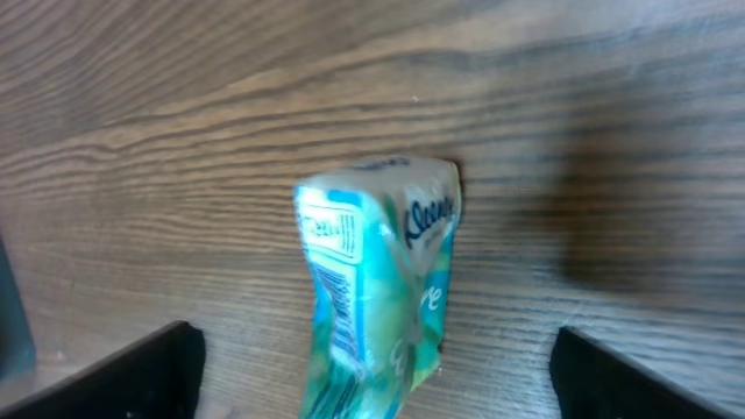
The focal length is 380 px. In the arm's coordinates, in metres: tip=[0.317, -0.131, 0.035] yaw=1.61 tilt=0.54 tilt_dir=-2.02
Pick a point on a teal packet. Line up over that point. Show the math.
Teal packet: pixel (376, 207)
Going straight down, the gripper lands at: (370, 344)
Gap right in the picture ≈ 0.005 m
Gap up in the picture ≈ 0.037 m
Picture right, in the arm's axes = (cos(yaw), sin(yaw)) = (cos(1.61), sin(1.61)) = (-0.039, 0.999)
Picture up, in the arm's axes = (-sin(yaw), cos(yaw)) = (-0.999, -0.039)
Move = gap right * picture right + gap up * picture up = 0.005 * (-0.039, 0.999) + 0.037 * (-0.999, -0.039) = (-0.037, 0.004) m
Target = tip + move = (0.317, -0.131) + (-0.037, 0.004) = (0.280, -0.127) m
Length of the move = sqrt((-0.037)^2 + 0.004^2) = 0.037 m
Lined up to begin with (within 0.02 m)? 0.037 >= 0.02, so no
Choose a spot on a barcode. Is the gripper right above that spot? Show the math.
Barcode: pixel (334, 281)
Going straight down, the gripper lands at: (370, 344)
Gap right in the picture ≈ -0.005 m
Gap up in the picture ≈ 0.019 m
Picture right, in the arm's axes = (cos(yaw), sin(yaw)) = (cos(1.61), sin(1.61)) = (-0.039, 0.999)
Picture up, in the arm's axes = (-sin(yaw), cos(yaw)) = (-0.999, -0.039)
Move = gap right * picture right + gap up * picture up = -0.005 * (-0.039, 0.999) + 0.019 * (-0.999, -0.039) = (-0.019, -0.006) m
Target = tip + move = (0.317, -0.131) + (-0.019, -0.006) = (0.298, -0.137) m
Length of the move = sqrt((-0.019)^2 + (-0.006)^2) = 0.01992 m
Lined up (within 0.02 m)? 0.01992 < 0.02, so yes
